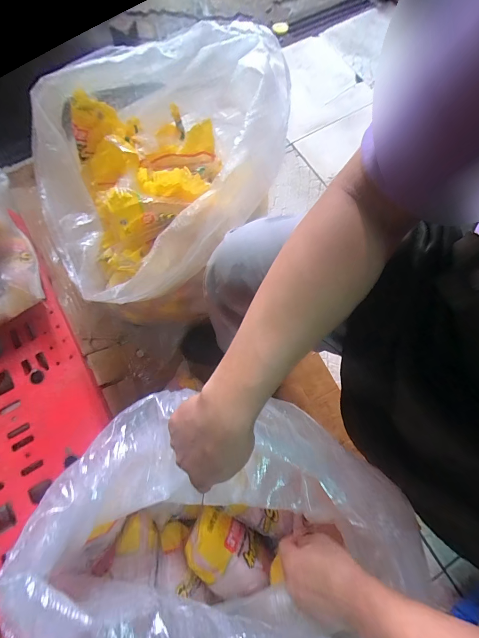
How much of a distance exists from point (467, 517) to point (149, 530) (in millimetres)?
518

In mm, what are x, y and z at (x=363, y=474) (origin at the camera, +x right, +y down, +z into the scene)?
(160, 201, 390)

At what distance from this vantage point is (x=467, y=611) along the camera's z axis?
622mm

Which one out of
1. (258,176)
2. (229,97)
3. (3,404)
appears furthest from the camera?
(3,404)

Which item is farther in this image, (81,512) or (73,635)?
(81,512)

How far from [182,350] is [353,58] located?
1.365m

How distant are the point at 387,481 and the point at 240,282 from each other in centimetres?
30.7

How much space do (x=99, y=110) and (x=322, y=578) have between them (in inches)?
29.68

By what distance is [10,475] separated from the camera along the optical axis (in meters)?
0.672

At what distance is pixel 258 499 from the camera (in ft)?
1.497

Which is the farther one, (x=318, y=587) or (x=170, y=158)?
(x=170, y=158)

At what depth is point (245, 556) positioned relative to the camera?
523 millimetres

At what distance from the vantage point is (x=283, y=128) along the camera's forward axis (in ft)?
1.655

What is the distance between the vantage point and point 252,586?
0.508 m

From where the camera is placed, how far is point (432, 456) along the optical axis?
0.336m

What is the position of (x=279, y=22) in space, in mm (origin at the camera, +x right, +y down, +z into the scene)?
(176, -1301, 1320)

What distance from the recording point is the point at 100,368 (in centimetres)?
77.5

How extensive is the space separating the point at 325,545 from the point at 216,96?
0.747 m

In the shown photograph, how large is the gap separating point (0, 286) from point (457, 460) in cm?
84.6

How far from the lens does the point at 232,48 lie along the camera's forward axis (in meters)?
0.499

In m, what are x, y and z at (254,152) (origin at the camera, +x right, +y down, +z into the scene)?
(0.023, -0.254, 0.458)

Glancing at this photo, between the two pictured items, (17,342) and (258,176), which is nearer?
(258,176)

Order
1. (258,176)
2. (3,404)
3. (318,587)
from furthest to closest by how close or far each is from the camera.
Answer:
(3,404), (258,176), (318,587)
